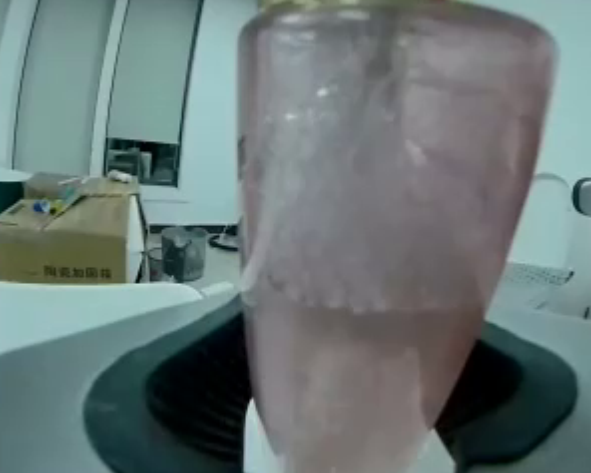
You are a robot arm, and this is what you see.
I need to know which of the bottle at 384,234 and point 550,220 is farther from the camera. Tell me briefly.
Point 550,220 is more distant.
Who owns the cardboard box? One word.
Unknown
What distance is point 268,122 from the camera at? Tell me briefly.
Roughly 0.067 meters.
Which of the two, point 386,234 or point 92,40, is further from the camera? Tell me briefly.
Point 92,40 lies farther out.
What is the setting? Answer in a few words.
Indoors, in a white-walled room
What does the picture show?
A translucent pinkish bottle-like container with liquid in it is close to the camera, with a cardboard box and a bin in the room behind it.
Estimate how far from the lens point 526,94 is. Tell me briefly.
The depth is 0.057 meters.
